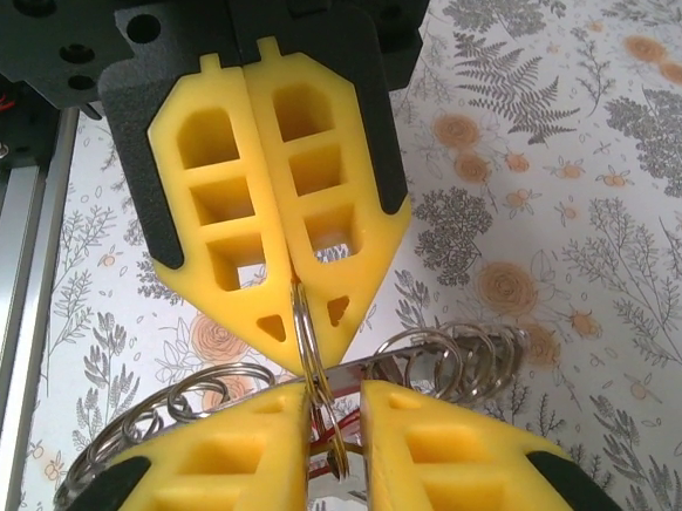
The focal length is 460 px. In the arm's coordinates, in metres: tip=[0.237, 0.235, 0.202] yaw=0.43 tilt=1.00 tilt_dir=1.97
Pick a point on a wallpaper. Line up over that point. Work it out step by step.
Wallpaper: pixel (550, 117)
Where the gripper would land: (336, 403)
Error right in the image ≈ 0.205 m
Error up in the image ≈ 0.278 m
Image right, in the arm's axes = (cos(yaw), sin(yaw)) = (cos(0.43), sin(0.43)) = (0.909, 0.417)
Image up, in the arm's axes = (-sin(yaw), cos(yaw)) = (-0.417, 0.909)
Move = error right * image right + error up * image up = 0.205 * (0.909, 0.417) + 0.278 * (-0.417, 0.909) = (0.070, 0.338) m
Target = tip + move = (0.237, 0.235) + (0.070, 0.338) = (0.307, 0.573) m
Length of the move = sqrt(0.070^2 + 0.338^2) = 0.345 m
Lined up to begin with (within 0.02 m)? 0.345 >= 0.02, so no
